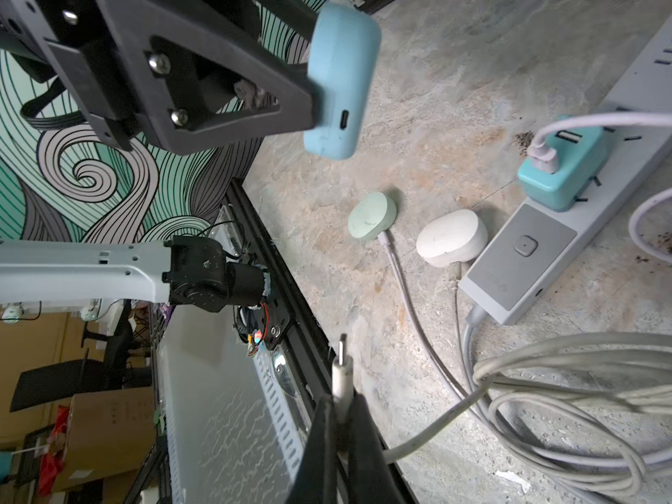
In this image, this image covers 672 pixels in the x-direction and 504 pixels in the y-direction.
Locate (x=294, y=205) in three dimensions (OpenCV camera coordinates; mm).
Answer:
(-68, -73, 468)

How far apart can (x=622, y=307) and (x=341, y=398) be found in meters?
0.211

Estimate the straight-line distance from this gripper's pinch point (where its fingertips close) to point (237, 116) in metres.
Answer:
0.118

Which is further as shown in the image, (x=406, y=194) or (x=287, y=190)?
(x=287, y=190)

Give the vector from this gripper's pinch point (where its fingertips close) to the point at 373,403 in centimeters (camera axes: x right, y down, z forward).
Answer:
(3.8, 9.8, 20.1)

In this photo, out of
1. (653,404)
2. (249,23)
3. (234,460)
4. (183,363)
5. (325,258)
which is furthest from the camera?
(183,363)

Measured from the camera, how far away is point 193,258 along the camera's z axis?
38.7 cm

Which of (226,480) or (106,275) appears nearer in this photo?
(106,275)

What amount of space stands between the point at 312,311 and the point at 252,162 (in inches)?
16.75

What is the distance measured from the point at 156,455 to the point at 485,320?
77.2 cm

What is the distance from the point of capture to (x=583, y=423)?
0.175 metres

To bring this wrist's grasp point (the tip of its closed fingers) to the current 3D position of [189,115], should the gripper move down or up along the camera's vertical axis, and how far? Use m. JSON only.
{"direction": "up", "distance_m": 0.107}

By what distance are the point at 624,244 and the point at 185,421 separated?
0.729m

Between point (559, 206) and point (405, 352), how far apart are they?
0.175 metres

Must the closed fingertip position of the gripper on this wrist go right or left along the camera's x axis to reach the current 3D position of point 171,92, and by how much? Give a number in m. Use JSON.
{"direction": "left", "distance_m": 0.068}

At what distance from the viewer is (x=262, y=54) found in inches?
4.17

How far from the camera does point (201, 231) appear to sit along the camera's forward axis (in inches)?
27.92

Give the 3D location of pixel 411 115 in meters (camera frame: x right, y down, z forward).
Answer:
(0.090, -0.151, 0.334)

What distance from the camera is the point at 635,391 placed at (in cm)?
17.2

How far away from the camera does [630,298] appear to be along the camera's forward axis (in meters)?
0.183

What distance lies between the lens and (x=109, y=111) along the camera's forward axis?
0.390ft

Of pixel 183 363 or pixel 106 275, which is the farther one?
pixel 183 363

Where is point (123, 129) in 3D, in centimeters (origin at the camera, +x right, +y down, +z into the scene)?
(-9.8, -5.3, 13.0)

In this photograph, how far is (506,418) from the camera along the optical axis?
8.54 inches

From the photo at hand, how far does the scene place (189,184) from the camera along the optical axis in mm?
633

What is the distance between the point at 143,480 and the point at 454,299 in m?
0.820

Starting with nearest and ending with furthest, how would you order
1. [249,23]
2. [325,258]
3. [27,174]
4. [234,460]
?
1. [249,23]
2. [325,258]
3. [234,460]
4. [27,174]
